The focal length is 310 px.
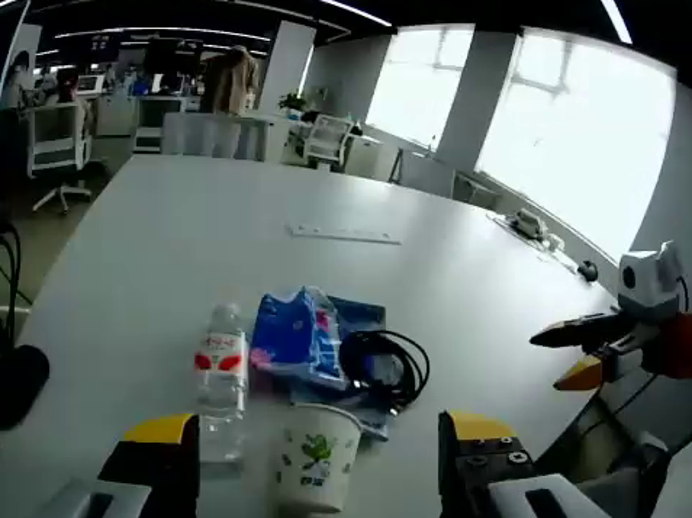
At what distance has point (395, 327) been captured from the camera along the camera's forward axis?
0.455 m

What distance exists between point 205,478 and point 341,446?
0.392ft

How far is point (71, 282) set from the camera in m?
0.302

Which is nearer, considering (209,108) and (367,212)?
(367,212)

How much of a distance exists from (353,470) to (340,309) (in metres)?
0.223

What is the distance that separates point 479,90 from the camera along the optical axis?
2735mm

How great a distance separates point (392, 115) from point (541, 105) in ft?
7.432

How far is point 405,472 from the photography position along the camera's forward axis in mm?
246

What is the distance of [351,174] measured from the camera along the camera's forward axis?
372.5 cm

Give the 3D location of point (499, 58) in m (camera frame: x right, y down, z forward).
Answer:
(1.664, -2.137, 2.435)

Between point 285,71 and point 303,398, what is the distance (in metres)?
6.351

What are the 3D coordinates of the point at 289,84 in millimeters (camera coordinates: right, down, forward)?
(-1048, -3508, 5361)

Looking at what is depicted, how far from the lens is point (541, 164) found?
2316mm

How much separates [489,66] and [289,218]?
10.618 ft

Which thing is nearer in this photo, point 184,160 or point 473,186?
point 184,160

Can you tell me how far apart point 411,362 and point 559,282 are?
104.0 cm

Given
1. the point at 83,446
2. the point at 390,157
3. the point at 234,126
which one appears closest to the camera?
the point at 83,446

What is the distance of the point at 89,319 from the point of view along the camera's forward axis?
0.268 m

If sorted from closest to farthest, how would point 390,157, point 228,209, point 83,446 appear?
point 83,446
point 228,209
point 390,157

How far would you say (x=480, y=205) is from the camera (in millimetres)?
2597

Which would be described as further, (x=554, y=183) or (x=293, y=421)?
(x=554, y=183)

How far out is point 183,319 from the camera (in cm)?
33.1

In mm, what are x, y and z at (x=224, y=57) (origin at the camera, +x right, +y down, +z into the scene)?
(-1038, -1852, 2171)
